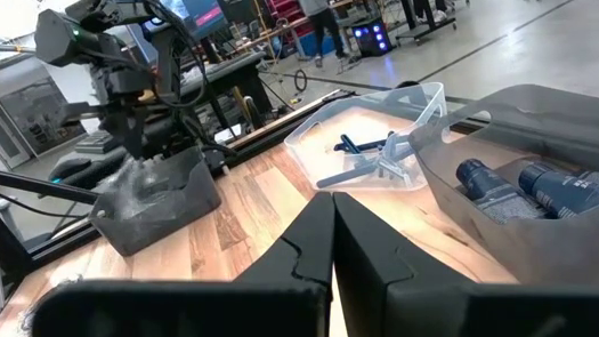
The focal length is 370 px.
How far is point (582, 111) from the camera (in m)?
0.334
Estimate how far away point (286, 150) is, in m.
0.725
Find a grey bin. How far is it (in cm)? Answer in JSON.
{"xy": [178, 170], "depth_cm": 68.6}
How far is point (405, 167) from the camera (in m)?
0.441
